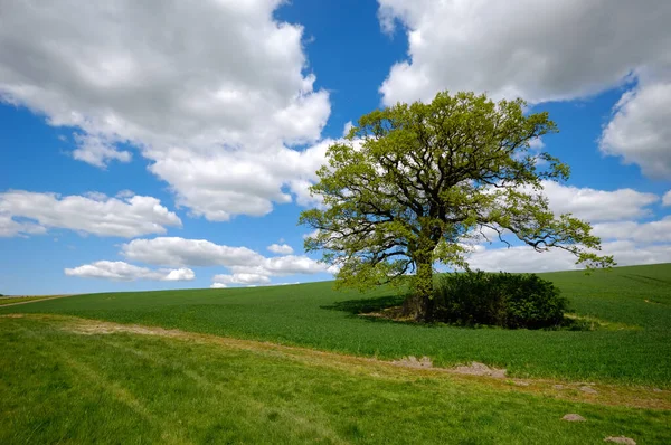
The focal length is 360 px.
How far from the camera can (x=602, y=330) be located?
26578 millimetres

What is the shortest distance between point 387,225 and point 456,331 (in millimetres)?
9832

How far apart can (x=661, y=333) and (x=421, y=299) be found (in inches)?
638

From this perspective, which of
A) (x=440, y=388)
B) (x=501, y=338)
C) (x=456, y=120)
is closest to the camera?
(x=440, y=388)

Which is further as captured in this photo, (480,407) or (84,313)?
(84,313)

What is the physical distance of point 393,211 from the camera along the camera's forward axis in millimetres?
34406

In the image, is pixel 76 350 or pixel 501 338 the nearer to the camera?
pixel 76 350

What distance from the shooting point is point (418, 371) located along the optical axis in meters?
16.1

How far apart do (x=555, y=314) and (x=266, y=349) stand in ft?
80.2

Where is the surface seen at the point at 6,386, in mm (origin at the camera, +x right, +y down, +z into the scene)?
(-8413, 4185, 9109)

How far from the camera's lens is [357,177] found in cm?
3212

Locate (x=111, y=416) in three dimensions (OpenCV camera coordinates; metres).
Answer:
(-4.98, 4.31, 7.93)

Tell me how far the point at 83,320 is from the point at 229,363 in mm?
21478

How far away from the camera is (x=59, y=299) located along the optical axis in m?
72.2

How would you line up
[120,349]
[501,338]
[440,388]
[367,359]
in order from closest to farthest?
[440,388]
[120,349]
[367,359]
[501,338]

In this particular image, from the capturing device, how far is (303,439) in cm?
788

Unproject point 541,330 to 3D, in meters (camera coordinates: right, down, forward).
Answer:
(15.94, 8.34, 27.55)

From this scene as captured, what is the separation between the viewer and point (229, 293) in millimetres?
69625

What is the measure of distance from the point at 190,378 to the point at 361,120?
28165mm

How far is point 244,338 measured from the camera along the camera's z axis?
23156 millimetres

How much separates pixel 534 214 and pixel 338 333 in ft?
61.1

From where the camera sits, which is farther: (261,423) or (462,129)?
(462,129)

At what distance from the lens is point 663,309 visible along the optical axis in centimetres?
3306
